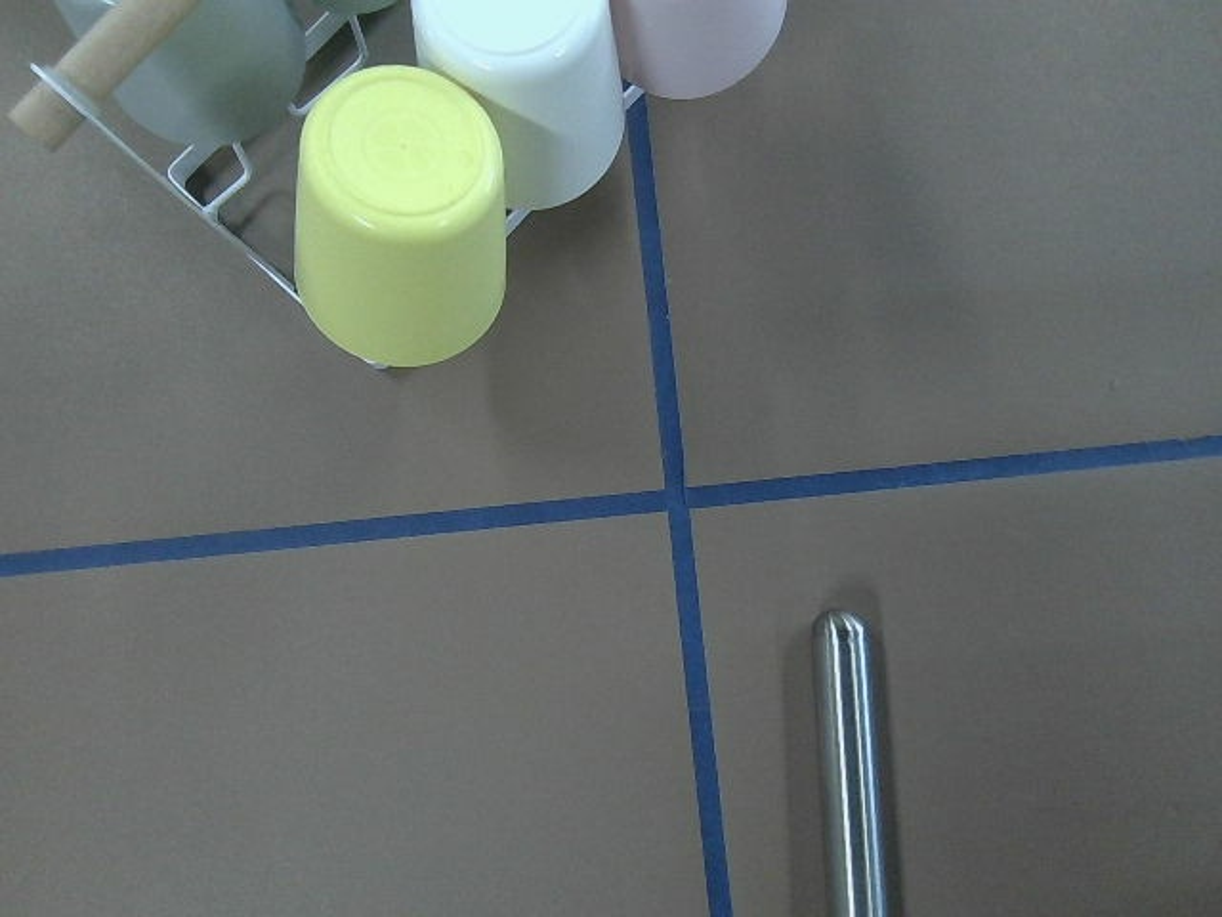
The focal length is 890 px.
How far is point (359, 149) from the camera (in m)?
0.25
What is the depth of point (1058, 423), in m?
0.41
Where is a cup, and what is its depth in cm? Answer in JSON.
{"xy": [401, 176], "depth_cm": 25.1}
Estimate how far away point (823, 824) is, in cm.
38.4
